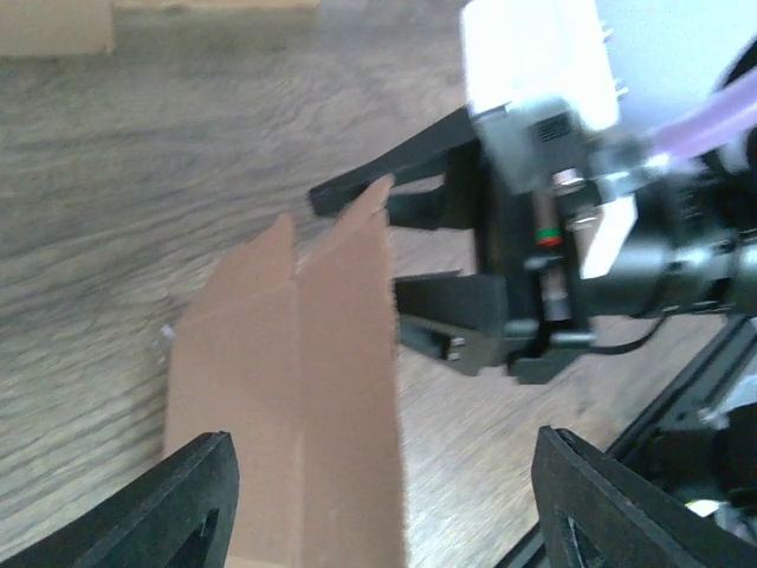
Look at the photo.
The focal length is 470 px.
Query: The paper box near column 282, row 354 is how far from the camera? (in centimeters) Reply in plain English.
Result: Maybe 16.8 cm.
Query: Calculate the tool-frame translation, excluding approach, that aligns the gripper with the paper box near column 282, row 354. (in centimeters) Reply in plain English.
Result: Move 3.7 cm to the left and 2.1 cm down.
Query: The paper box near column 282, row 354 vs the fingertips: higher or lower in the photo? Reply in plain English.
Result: The paper box near column 282, row 354 is higher in the photo.
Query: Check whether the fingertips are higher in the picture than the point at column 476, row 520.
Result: Yes.
